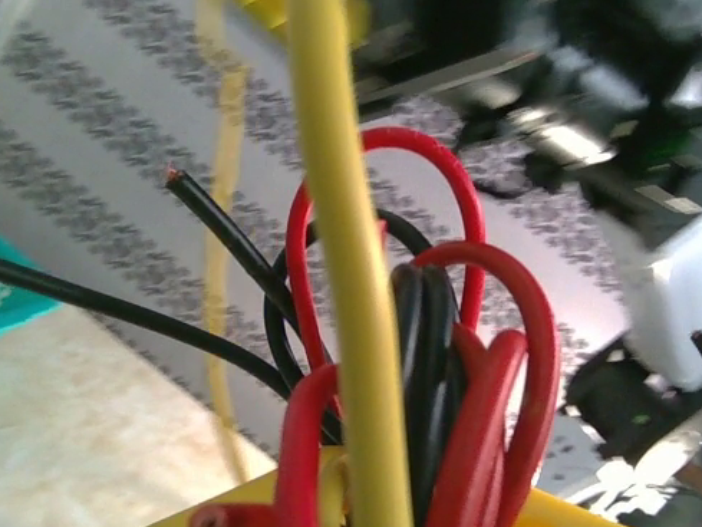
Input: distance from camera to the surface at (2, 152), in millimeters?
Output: approx. 802 millimeters
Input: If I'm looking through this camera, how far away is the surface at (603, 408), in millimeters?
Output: approx. 439 millimeters
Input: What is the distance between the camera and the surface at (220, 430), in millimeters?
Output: approx. 711 millimeters
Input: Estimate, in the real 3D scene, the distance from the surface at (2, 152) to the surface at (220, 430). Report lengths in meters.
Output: approx. 0.488 meters
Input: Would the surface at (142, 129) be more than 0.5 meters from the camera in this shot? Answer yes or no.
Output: yes
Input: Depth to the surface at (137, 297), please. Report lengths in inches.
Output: approx. 31.8 inches
